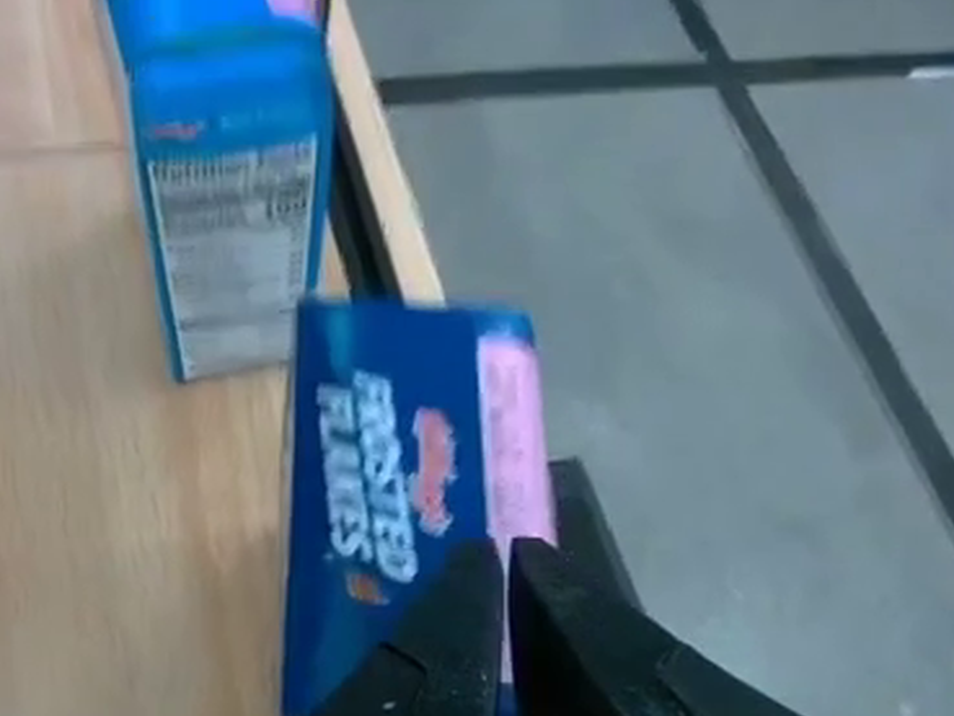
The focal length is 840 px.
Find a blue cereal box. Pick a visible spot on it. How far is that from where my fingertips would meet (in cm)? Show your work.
Where the fingertips would meet: pixel (520, 584), depth ~ 10.9 cm
Blue cereal box: pixel (223, 58), depth ~ 15.7 cm
Forward = object depth - fingertip depth = 15.7 - 10.9 = 4.8 cm
Right of the fingertips ~ -5.1 cm
Down from the fingertips ~ -9.0 cm
Total distance = sqrt(forward**2 + right**2 + down**2) = sqrt(4.8**2 + (-5.1)**2 + (-9.0)**2) = 11.4 cm
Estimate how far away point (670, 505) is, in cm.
128.7
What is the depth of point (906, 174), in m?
1.74
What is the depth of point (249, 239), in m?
0.20
